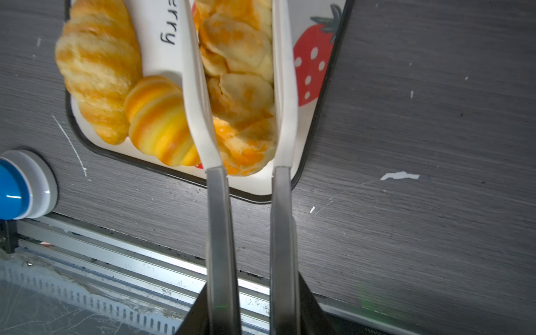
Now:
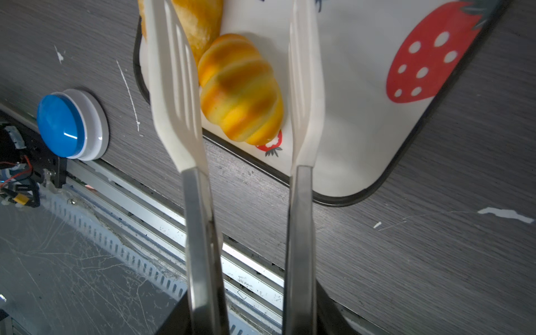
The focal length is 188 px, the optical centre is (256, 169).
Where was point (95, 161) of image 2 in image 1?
[47, 216]
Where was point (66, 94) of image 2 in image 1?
[4, 157]
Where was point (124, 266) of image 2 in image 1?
[96, 316]
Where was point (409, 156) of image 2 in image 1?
[320, 146]
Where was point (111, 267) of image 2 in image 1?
[82, 321]
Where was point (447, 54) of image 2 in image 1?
[319, 63]
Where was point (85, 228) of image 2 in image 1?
[47, 288]
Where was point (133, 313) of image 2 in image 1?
out of view
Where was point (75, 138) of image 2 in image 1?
[19, 198]
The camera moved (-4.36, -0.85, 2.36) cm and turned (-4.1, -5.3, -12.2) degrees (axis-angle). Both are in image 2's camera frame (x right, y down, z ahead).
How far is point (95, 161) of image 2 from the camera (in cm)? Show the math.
Match in image 1: (47, 216)
Lens distortion: small
Corrected for the turn = (47, 216) rotated by (4.1, 5.3, 12.2) degrees = (80, 160)
Shift in x = 80 - 95 = -15 px
Pixels from centre = 80 - 256 = -176 px
Depth = (focal length * move right - pixels from centre * move ahead) / shift = (188 * (-4.36) - (-176) * 2.36) / (-15) = (-819.68 - (-415.36)) / (-15) = -404.32 / (-15) = 27.0 cm
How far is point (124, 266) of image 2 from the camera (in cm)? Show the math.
Match in image 1: (96, 316)
Lens distortion: small, but non-square pixels can throw off triangulation
Depth ≈ 29.4 cm
